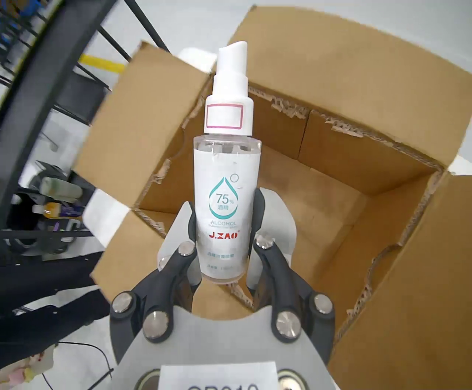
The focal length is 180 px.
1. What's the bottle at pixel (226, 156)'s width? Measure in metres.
I'd estimate 0.034 metres.
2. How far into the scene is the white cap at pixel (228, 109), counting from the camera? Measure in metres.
The white cap at pixel (228, 109) sits about 0.083 metres away.
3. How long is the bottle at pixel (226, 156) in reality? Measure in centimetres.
About 12.8 centimetres.
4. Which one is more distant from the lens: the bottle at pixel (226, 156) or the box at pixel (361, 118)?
My answer is the box.
